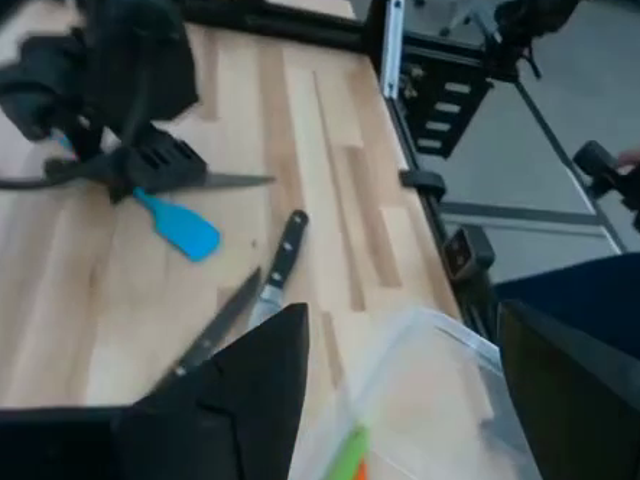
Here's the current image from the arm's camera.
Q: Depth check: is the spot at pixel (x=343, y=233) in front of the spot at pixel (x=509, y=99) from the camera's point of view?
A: Yes.
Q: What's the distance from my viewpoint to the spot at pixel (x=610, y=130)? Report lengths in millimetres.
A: ~2799 millimeters.
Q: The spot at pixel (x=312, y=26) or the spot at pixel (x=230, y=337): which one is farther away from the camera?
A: The spot at pixel (x=312, y=26).
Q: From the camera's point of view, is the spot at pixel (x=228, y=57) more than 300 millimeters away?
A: Yes.
